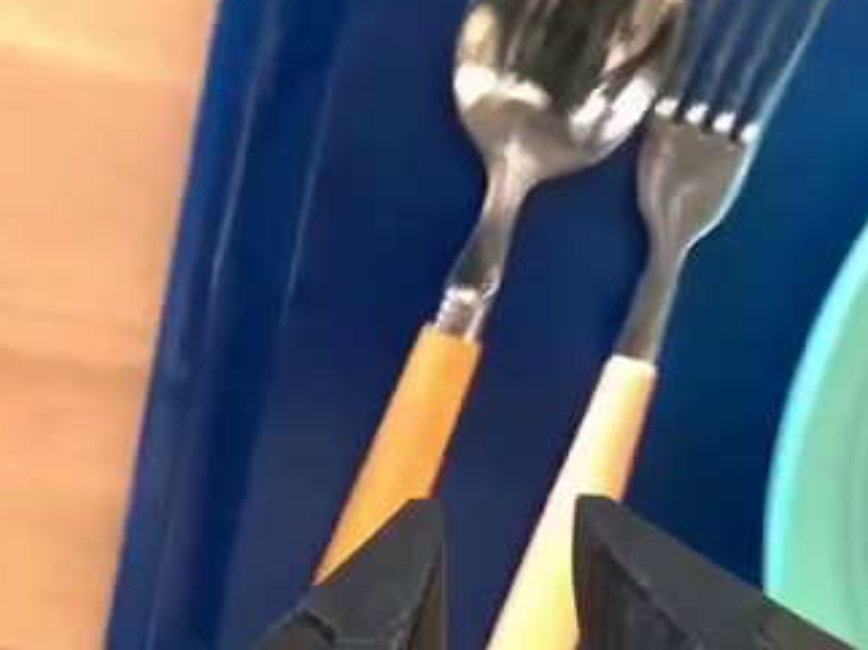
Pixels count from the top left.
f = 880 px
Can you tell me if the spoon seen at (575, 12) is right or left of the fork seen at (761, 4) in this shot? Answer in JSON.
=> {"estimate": "left"}
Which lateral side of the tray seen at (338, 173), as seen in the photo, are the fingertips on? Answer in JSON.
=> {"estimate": "right"}
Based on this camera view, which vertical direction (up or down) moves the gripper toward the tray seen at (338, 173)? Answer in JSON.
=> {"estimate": "up"}
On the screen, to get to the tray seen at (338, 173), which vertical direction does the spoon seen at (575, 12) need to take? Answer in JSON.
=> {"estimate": "down"}
